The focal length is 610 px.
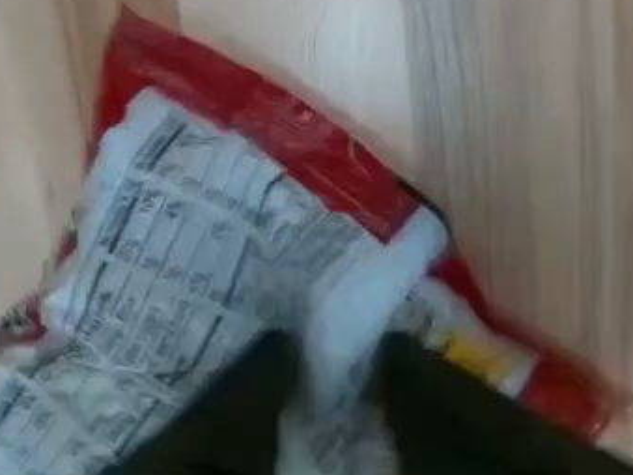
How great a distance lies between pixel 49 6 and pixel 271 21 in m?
0.056

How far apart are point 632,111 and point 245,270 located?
7.5 cm

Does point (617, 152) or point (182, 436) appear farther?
point (617, 152)

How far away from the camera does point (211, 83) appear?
0.362 feet

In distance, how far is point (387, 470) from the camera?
4.06 inches

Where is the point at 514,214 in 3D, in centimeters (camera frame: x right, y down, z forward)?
(3.9, -0.5, 12.3)

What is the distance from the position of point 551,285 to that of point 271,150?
0.207ft

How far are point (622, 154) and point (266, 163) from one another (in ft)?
0.215

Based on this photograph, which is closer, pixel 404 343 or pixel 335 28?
pixel 404 343

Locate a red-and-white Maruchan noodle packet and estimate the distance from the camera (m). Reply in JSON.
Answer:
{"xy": [217, 210], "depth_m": 0.106}

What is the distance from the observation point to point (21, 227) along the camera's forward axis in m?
0.159

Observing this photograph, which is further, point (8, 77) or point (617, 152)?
point (8, 77)

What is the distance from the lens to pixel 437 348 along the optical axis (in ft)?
0.340

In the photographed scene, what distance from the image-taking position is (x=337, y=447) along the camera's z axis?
0.338 ft

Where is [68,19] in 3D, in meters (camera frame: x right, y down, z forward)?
(-0.058, -0.051, 0.139)

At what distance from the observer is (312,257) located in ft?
0.340

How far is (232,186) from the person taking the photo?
0.105 metres

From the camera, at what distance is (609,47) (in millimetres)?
111
